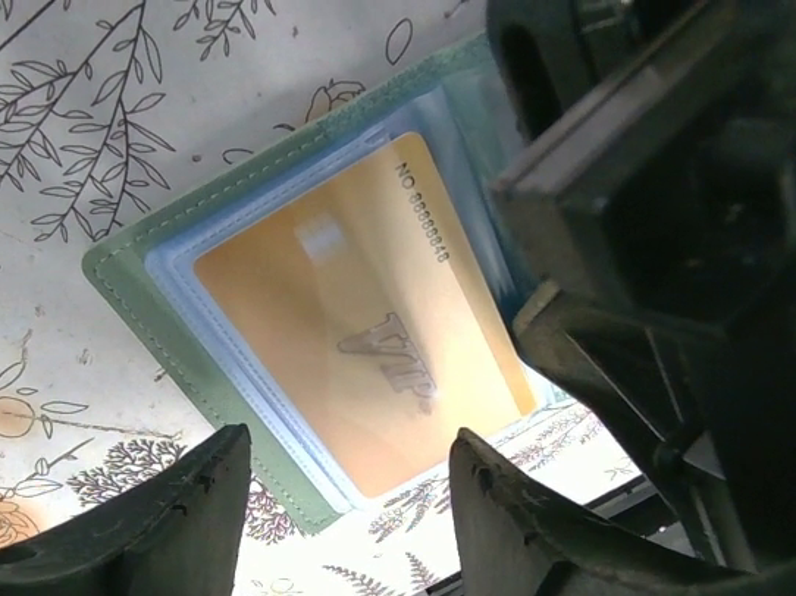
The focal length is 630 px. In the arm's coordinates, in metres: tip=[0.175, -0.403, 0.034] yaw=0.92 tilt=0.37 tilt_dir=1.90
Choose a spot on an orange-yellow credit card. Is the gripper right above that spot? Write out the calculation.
Orange-yellow credit card: pixel (360, 331)
Going straight down, the gripper lands at: (338, 413)
Offset right in the image ≈ 0.005 m
Offset up in the image ≈ 0.024 m
Image right, in the arm's axes = (cos(yaw), sin(yaw)) = (cos(0.92), sin(0.92)) = (0.606, 0.796)
Image up, in the arm's axes = (-sin(yaw), cos(yaw)) = (-0.796, 0.606)
Move = offset right · image right + offset up · image up = 0.005 · (0.606, 0.796) + 0.024 · (-0.796, 0.606) = (-0.016, 0.019) m
New position = tip + move = (0.175, -0.403) + (-0.016, 0.019) = (0.159, -0.384) m
Distance to move = √((-0.016)² + 0.019²) = 0.025 m
Lined up (within 0.02 m)? 0.025 ≥ 0.02, so no
